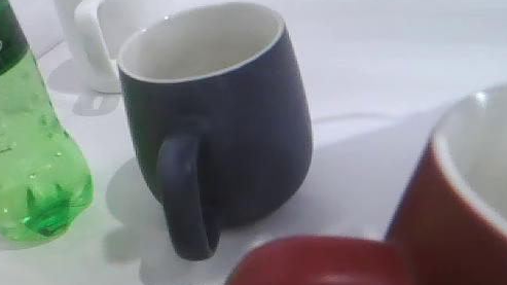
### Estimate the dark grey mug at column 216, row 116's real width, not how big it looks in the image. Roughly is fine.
8 centimetres

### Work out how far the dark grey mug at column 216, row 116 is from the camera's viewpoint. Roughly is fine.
21 centimetres

